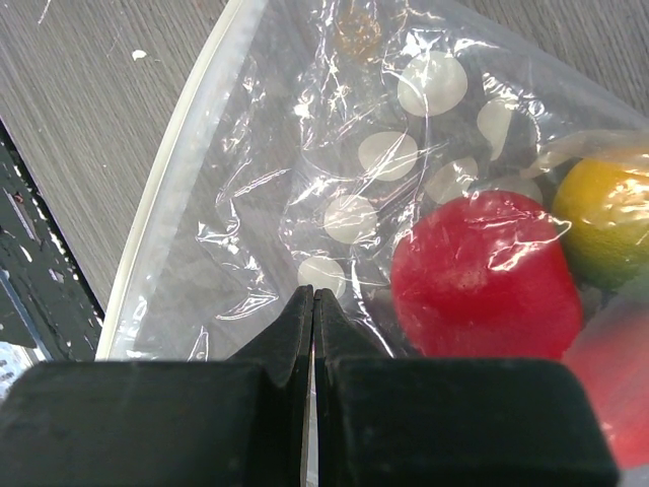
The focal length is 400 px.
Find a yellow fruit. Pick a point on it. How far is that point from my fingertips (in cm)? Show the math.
Where the fingertips would meet: pixel (313, 296), depth ≈ 14.9 cm
Yellow fruit: pixel (602, 195), depth ≈ 14.2 cm
Ahead = object depth − fingertip depth = 14.2 − 14.9 = -0.7 cm
Right of the fingertips ≈ 10.4 cm
Down from the fingertips ≈ -3.7 cm
Distance = √(ahead² + right² + down²) = √((-0.7)² + 10.4² + (-3.7)²) = 11.1 cm
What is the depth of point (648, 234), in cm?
13.5
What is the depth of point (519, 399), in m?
0.033
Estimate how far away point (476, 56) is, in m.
0.193
